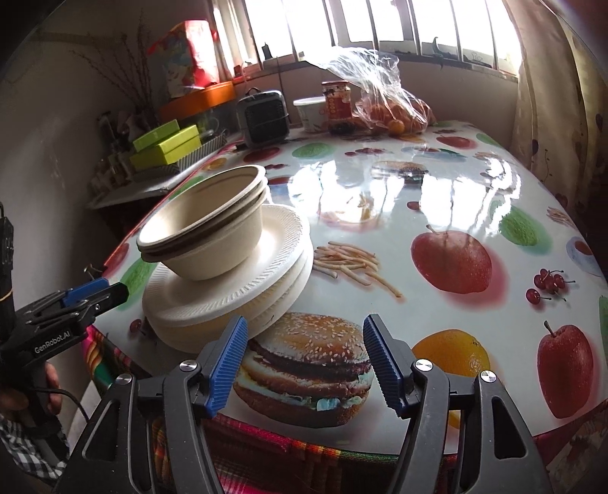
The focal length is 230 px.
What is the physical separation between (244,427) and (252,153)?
519 millimetres

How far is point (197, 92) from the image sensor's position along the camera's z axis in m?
0.571

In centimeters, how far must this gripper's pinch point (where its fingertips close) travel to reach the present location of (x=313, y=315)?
4.4

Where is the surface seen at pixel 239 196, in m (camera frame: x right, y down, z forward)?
(-0.043, -0.042, 0.150)

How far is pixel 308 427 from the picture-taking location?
0.371 feet

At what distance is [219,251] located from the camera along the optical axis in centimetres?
16.0

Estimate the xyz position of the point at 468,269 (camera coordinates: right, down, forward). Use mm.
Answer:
(145, 10, 169)

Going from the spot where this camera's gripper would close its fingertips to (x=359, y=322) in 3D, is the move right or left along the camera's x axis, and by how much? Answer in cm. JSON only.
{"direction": "right", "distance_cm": 3.9}

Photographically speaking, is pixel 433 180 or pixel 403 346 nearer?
pixel 403 346

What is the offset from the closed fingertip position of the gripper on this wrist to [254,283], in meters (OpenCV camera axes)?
(-0.034, -0.020, 0.025)

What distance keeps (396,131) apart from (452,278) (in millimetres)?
414

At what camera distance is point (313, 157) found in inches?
15.63

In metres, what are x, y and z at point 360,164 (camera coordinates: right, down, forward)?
(0.091, -0.150, 0.346)

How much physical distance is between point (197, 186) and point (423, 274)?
0.243 meters

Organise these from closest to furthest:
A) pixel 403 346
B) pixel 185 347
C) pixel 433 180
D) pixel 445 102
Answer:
pixel 403 346
pixel 185 347
pixel 433 180
pixel 445 102

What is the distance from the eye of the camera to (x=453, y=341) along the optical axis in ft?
0.428

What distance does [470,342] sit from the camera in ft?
0.413

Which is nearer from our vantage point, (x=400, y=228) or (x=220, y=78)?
(x=400, y=228)

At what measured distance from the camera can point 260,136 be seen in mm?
493

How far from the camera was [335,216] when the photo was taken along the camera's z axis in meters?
0.256

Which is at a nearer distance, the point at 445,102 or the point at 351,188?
the point at 351,188

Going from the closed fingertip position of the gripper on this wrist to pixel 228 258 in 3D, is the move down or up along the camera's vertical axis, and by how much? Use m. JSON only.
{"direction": "up", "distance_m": 0.037}

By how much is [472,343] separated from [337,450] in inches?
4.49

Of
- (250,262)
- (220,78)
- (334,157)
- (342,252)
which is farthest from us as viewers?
(220,78)

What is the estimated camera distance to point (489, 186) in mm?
251

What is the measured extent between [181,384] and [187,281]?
0.501ft

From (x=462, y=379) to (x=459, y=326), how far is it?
3.44 inches
